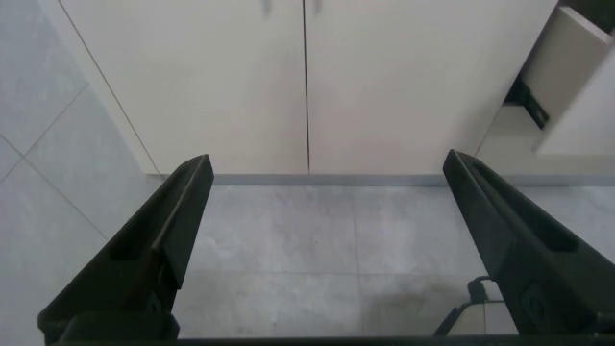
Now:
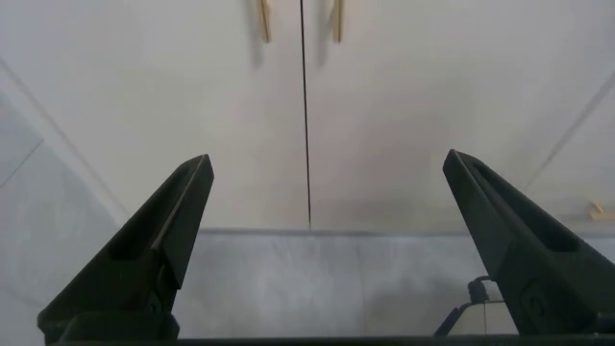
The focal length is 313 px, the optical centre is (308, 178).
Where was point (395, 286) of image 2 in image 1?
[383, 224]
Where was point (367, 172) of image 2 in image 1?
[356, 112]
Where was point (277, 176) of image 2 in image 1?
[281, 117]
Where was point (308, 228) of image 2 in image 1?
[308, 172]
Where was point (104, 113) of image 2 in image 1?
[141, 57]
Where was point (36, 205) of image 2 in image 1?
[83, 136]
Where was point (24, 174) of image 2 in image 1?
[75, 109]
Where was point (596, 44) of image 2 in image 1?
out of view
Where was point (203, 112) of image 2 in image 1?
[221, 55]
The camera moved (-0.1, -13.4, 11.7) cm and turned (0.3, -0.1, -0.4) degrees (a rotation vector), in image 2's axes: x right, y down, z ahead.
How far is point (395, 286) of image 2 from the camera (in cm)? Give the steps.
Match in image 1: (383, 224)
Lens distortion: small
Without the rotation = (383, 224) rotated by (-0.3, 0.1, 0.4) degrees = (383, 226)
Parallax in y = 226 − 286 = -60 px
Pixels from centre = 226 − 178 = 48 px
Depth = (focal length × move down − pixels from centre × move ahead) / parallax = (313 × (-13.4) − 48 × 11.7) / (-60) = (-4194.2 − 561.6) / (-60) = -4755.8 / (-60) = 79.3 cm
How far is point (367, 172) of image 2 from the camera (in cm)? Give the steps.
Match in image 1: (356, 112)
Lens distortion: small
Without the rotation = (356, 112) rotated by (-0.3, 0.1, 0.4) degrees = (357, 114)
Parallax in y = 114 − 172 = -58 px
Pixels from centre = 114 − 178 = -64 px
Depth = (focal length × move down − pixels from centre × move ahead) / parallax = (313 × (-13.4) − (-64) × 11.7) / (-58) = (-4194.2 − (-748.8)) / (-58) = -3445.4 / (-58) = 59.4 cm
